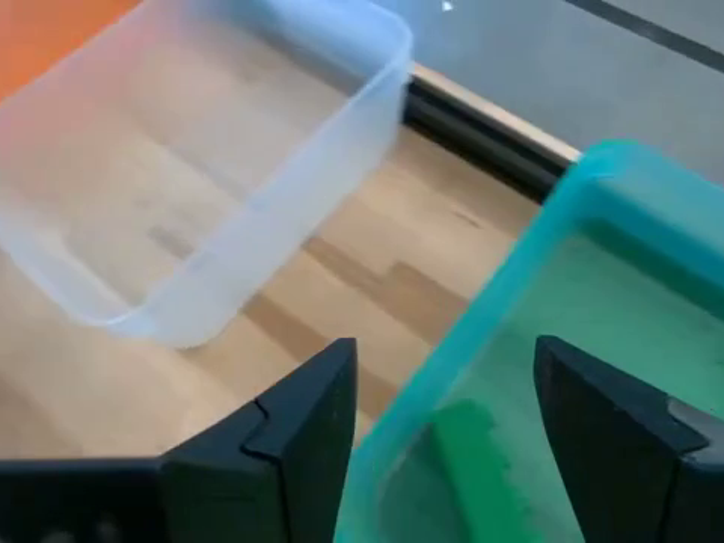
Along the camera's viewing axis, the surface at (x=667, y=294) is 9 inches out.
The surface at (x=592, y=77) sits 53 inches from the camera.
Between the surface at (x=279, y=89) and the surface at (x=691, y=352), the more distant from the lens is the surface at (x=279, y=89).
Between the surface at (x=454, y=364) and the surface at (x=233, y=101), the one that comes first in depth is the surface at (x=454, y=364).
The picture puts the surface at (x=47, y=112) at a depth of 10 inches.
